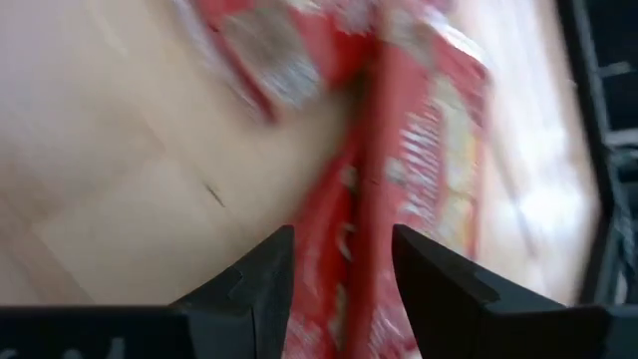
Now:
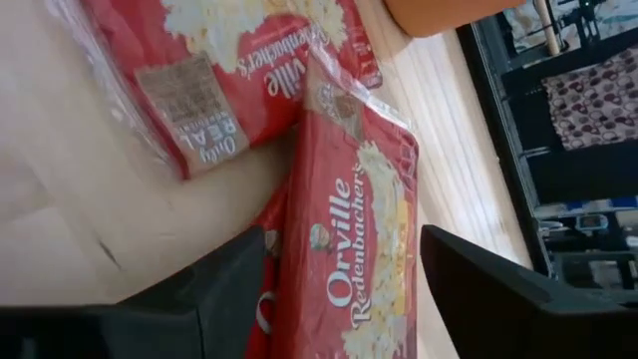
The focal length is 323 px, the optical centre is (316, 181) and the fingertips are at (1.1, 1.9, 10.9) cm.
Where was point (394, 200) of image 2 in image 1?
[464, 135]
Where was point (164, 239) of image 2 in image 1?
[259, 181]
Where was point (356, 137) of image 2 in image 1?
[430, 71]
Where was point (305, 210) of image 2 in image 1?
[382, 146]
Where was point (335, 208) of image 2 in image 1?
[409, 143]
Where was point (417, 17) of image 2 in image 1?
out of view
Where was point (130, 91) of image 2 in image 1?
[214, 40]
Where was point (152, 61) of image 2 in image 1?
[231, 7]
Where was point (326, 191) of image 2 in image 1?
[401, 127]
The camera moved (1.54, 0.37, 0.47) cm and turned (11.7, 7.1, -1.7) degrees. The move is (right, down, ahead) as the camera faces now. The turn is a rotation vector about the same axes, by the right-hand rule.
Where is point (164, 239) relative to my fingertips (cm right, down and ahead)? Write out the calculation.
Same point in image 1: (259, 181)
Lens distortion: small
Without the rotation = (259, 181) rotated by (-11.7, -7.1, 1.7) degrees = (214, 247)
Shift in x = 214 - 164 = 50 px
Pixels from centre = 214 - 316 = -102 px
Depth = (focal length * move right - pixels from centre * move ahead) / shift = (323 * 1.54 - (-102) * 0.47) / 50 = (497.42 - (-47.94)) / 50 = 545.36 / 50 = 10.9 cm
Right of the camera = (x - centre x) * depth / focal length = (164 - 316) * 10.9 / 323 = -5.1 cm
Down from the camera = (y - centre y) * depth / focal length = (239 - 181) * 10.9 / 323 = 2.0 cm
Offset = (right, down, depth) - fingertips = (-5.1, 2.0, 10.9) - (1.1, 1.9, 10.9) = (-6.2, 0.1, 0.0) cm
Between the fingers? no
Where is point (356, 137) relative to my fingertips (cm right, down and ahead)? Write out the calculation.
Same point in image 1: (430, 71)
Lens distortion: small
Without the rotation = (430, 71) rotated by (-11.7, -7.1, 1.7) degrees = (385, 146)
Shift in x = 385 - 356 = 29 px
Pixels from centre = 385 - 316 = 69 px
Depth = (focal length * move right - pixels from centre * move ahead) / shift = (323 * 1.54 - 69 * 0.47) / 29 = (497.42 - 32.43) / 29 = 464.99 / 29 = 16.0 cm
Right of the camera = (x - centre x) * depth / focal length = (356 - 316) * 16.0 / 323 = 2.0 cm
Down from the camera = (y - centre y) * depth / focal length = (137 - 181) * 16.0 / 323 = -2.2 cm
Offset = (right, down, depth) - fingertips = (2.0, -2.2, 16.0) - (1.1, 1.9, 10.9) = (0.9, -4.1, 5.1) cm
Between the fingers? no
